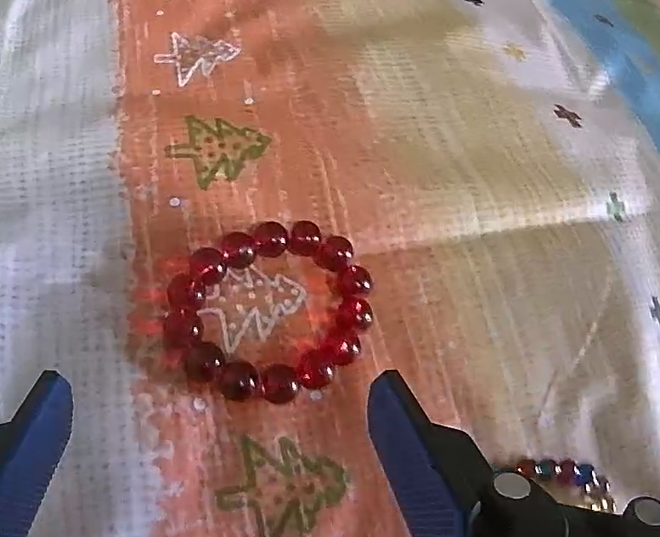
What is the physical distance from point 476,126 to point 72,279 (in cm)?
19.6

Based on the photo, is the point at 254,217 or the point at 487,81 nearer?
the point at 254,217

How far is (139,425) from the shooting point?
14.9cm

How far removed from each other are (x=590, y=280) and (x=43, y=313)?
0.732ft

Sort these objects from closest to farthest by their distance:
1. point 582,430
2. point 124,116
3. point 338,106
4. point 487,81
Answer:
point 582,430, point 124,116, point 338,106, point 487,81

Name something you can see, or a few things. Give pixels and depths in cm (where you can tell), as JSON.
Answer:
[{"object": "red bead bracelet", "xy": [267, 312]}, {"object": "striped cloth", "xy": [465, 98], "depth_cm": 25.4}]

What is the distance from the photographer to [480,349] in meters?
0.19

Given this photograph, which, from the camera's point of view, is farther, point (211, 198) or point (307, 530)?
point (211, 198)

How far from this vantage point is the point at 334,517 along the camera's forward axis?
151 millimetres

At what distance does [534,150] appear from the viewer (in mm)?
246

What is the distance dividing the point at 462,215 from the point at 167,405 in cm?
13.9

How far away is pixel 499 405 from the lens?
0.598ft

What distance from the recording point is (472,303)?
19.9 cm

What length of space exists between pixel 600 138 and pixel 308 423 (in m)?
0.23

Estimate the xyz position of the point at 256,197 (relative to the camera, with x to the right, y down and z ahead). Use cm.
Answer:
(-2.8, -2.8, 20.1)

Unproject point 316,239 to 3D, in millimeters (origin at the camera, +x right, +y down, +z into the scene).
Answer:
(-5, -11, 194)

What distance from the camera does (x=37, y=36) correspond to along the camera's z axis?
219 mm

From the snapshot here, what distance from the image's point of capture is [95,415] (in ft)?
0.48
